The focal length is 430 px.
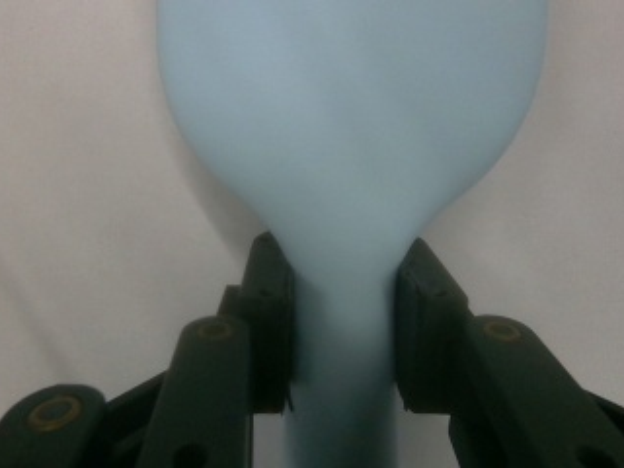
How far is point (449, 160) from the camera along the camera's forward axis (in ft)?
0.24

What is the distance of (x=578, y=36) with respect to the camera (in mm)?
114

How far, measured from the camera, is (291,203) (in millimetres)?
71

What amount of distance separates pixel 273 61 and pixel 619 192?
0.10 m

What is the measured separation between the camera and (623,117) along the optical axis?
4.55 inches

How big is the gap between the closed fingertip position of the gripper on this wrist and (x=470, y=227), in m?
0.04

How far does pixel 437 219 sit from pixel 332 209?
2.11 inches

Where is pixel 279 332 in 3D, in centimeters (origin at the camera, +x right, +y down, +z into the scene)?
(-0.5, 1.6, 6.9)

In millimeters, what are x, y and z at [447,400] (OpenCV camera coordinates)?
(24, 29, 75)

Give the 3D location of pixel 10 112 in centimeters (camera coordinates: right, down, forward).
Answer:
(-8.0, -3.2, 10.9)

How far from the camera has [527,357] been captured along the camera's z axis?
0.203 feet

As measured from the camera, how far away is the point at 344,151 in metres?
0.07

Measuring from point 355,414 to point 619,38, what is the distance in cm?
11.9

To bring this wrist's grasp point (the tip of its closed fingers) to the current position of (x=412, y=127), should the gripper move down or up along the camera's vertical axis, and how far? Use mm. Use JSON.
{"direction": "up", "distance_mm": 24}

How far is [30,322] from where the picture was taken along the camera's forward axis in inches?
4.36

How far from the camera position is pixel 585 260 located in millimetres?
116

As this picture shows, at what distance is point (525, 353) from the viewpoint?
63mm

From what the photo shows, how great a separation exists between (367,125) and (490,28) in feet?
0.08

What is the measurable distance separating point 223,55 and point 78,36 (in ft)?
0.23

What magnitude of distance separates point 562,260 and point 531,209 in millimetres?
16

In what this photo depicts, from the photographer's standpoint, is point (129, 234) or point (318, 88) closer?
point (318, 88)

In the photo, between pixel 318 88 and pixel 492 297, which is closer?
pixel 318 88

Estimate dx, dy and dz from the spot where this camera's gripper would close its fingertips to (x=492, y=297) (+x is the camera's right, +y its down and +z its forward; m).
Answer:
(0.044, 0.011, 0.003)

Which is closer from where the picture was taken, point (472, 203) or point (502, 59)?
point (502, 59)

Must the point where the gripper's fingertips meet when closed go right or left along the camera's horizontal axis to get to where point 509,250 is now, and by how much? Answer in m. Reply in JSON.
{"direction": "right", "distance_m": 0.048}
